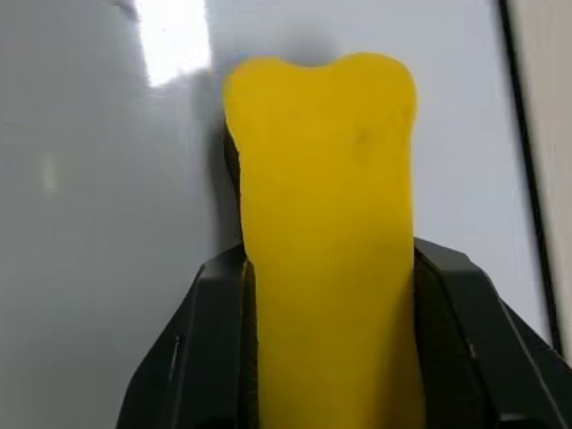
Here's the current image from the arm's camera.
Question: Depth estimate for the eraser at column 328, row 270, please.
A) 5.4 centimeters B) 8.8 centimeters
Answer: B) 8.8 centimeters

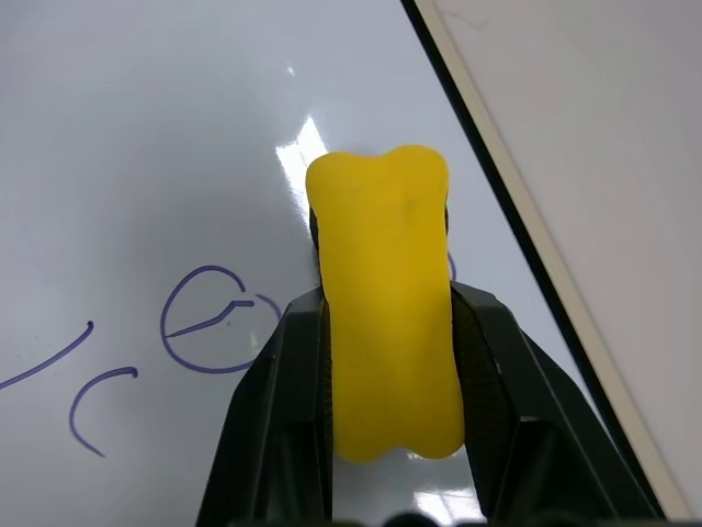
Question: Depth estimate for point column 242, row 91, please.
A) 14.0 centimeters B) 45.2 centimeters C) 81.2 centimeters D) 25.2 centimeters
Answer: A) 14.0 centimeters

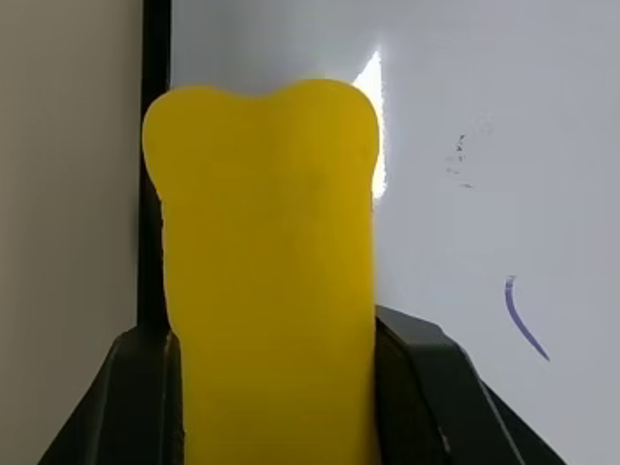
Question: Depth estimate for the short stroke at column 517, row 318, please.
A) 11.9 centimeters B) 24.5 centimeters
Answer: A) 11.9 centimeters

